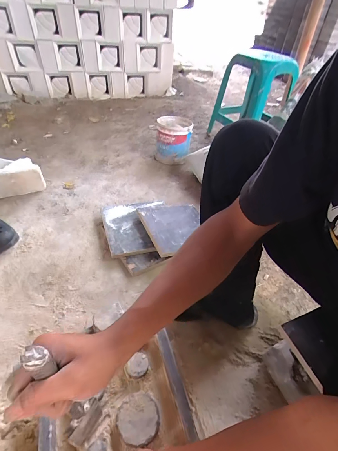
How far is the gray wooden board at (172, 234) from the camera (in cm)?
93.0
